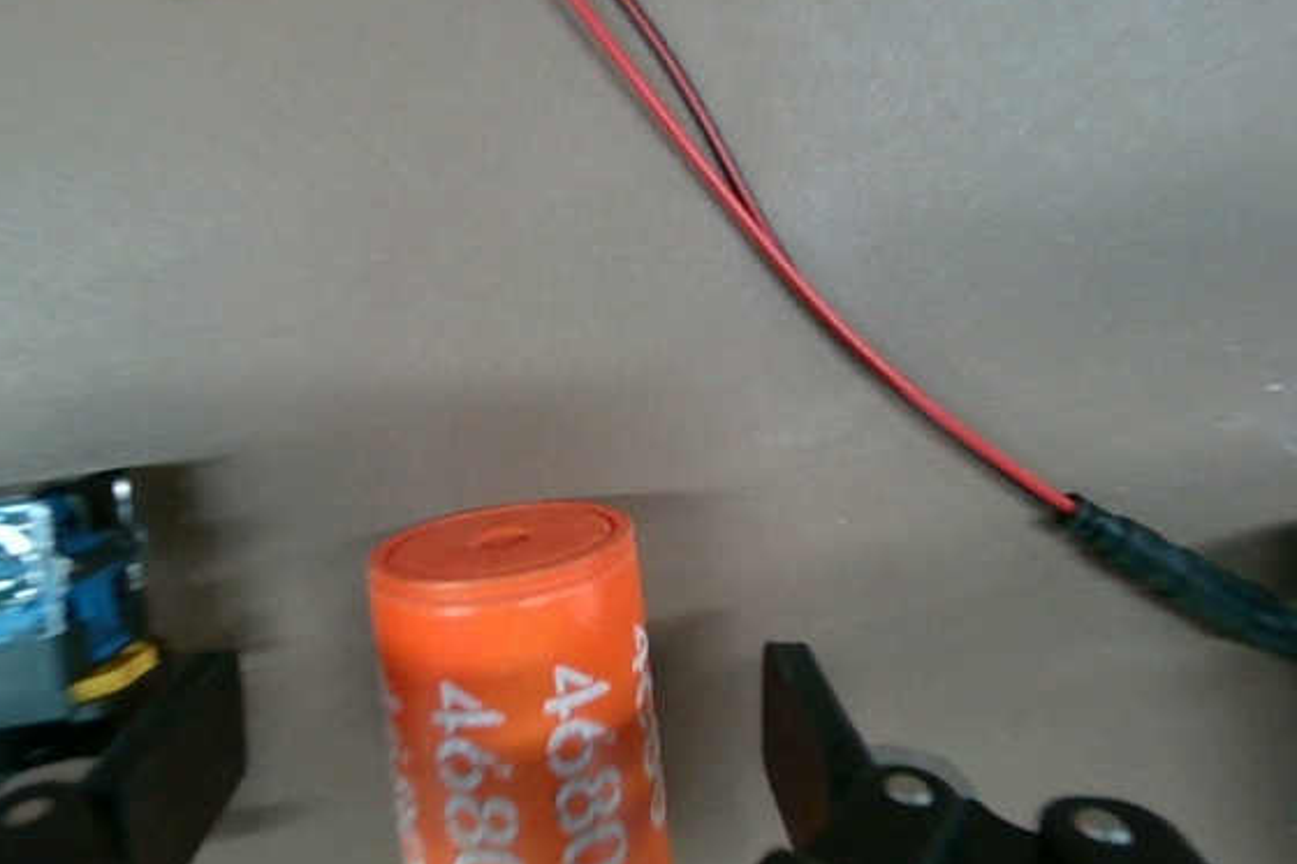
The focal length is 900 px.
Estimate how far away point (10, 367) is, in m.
0.178
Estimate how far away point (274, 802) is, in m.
0.182
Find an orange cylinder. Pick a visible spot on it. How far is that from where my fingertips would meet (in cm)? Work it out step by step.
Where the fingertips would meet: pixel (506, 669), depth ≈ 16.4 cm
Orange cylinder: pixel (506, 610), depth ≈ 12.8 cm
Forward = object depth − fingertip depth = 12.8 − 16.4 = -3.6 cm
Right of the fingertips ≈ 0.2 cm
Down from the fingertips ≈ -2.2 cm
Straight-line distance = √(forward² + right² + down²) = √((-3.6)² + 0.2² + (-2.2)²) = 4.2 cm
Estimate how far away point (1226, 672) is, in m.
0.176
